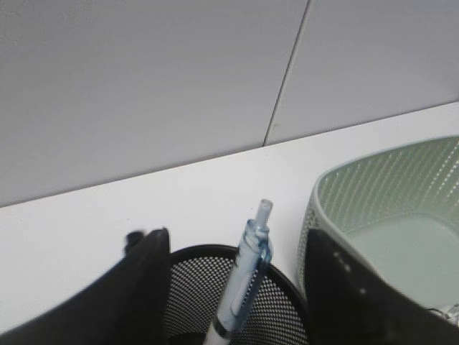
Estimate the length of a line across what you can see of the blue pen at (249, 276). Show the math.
Physical size ≈ 1.5 cm
Opposite edges: (231, 270), (262, 282)
Size in the image = √((262 - 231)² + (282 - 270)²) = 33 px
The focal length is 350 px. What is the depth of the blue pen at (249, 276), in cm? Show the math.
Depth = focal length × physical size / size in the image = 350 × 1.5 / 33 = 15.9 cm
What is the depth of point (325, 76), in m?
0.367
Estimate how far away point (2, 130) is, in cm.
23.8
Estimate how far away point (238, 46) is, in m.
0.286
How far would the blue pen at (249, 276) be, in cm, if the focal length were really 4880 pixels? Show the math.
Depth = focal length × physical size / size in the image = 4880 × 1.5 / 33 = 221.8 cm
